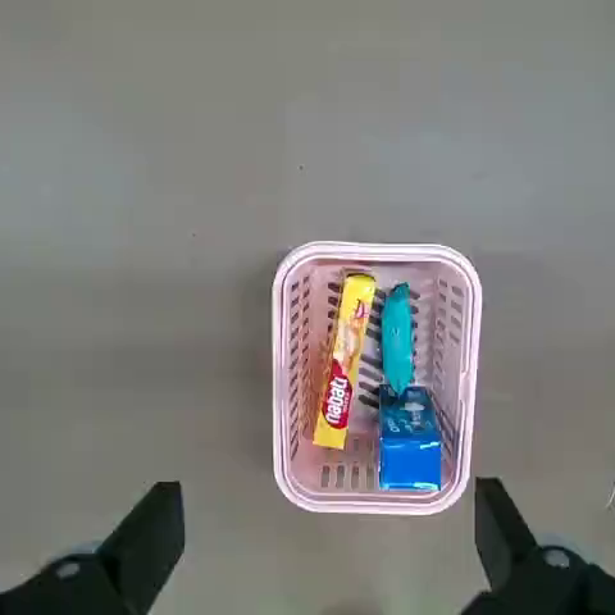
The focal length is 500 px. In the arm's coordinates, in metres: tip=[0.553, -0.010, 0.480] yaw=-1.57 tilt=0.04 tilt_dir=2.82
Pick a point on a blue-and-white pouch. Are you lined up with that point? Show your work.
Blue-and-white pouch: pixel (409, 442)
Going straight down, the gripper lands at: (358, 305)
Offset right in the image ≈ 0.050 m
Offset up in the image ≈ -0.123 m
Image right, in the arm's axes = (cos(yaw), sin(yaw)) = (cos(-1.57), sin(-1.57)) = (0.001, -1.000)
Image up, in the arm's axes = (-sin(yaw), cos(yaw)) = (1.000, 0.001)
Move = offset right × image right + offset up × image up = 0.050 × (0.001, -1.000) + (-0.123) × (1.000, 0.001) = (-0.123, -0.050) m
Goal = tip + move = (0.553, -0.010) + (-0.123, -0.050) = (0.430, -0.060) m
Distance to move = √((-0.123)² + (-0.050)²) = 0.133 m
Lined up (within 0.02 m)? 0.133 ≥ 0.02, so no
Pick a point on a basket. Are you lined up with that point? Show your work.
Basket: pixel (372, 250)
Going straight down, the gripper lands at: (358, 305)
Offset right in the image ≈ 0.015 m
Offset up in the image ≈ 0.061 m
Image right, in the arm's axes = (cos(yaw), sin(yaw)) = (cos(-1.57), sin(-1.57)) = (0.001, -1.000)
Image up, in the arm's axes = (-sin(yaw), cos(yaw)) = (1.000, 0.001)
Move = offset right × image right + offset up × image up = 0.015 × (0.001, -1.000) + 0.061 × (1.000, 0.001) = (0.061, -0.015) m
Goal = tip + move = (0.553, -0.010) + (0.061, -0.015) = (0.614, -0.025) m
Distance to move = √(0.061² + (-0.015)²) = 0.063 m
Lined up (within 0.02 m)? 0.063 ≥ 0.02, so no
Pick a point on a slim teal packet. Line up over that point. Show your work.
Slim teal packet: pixel (396, 333)
Going straight down, the gripper lands at: (358, 305)
Offset right in the image ≈ 0.044 m
Offset up in the image ≈ -0.042 m
Image right, in the arm's axes = (cos(yaw), sin(yaw)) = (cos(-1.57), sin(-1.57)) = (0.001, -1.000)
Image up, in the arm's axes = (-sin(yaw), cos(yaw)) = (1.000, 0.001)
Move = offset right × image right + offset up × image up = 0.044 × (0.001, -1.000) + (-0.042) × (1.000, 0.001) = (-0.042, -0.044) m
Goal = tip + move = (0.553, -0.010) + (-0.042, -0.044) = (0.511, -0.054) m
Distance to move = √((-0.042)² + (-0.044)²) = 0.061 m
Lined up already (within 0.02 m)? 0.061 ≥ 0.02, so no
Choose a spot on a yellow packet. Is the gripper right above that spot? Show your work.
Yellow packet: pixel (344, 360)
Going straight down, the gripper lands at: (358, 305)
Offset right in the image ≈ -0.016 m
Offset up in the image ≈ -0.061 m
Image right, in the arm's axes = (cos(yaw), sin(yaw)) = (cos(-1.57), sin(-1.57)) = (0.001, -1.000)
Image up, in the arm's axes = (-sin(yaw), cos(yaw)) = (1.000, 0.001)
Move = offset right × image right + offset up × image up = -0.016 × (0.001, -1.000) + (-0.061) × (1.000, 0.001) = (-0.061, 0.016) m
Goal = tip + move = (0.553, -0.010) + (-0.061, 0.016) = (0.492, 0.006) m
Distance to move = √((-0.061)² + 0.016²) = 0.063 m
Lined up (within 0.02 m)? 0.063 ≥ 0.02, so no
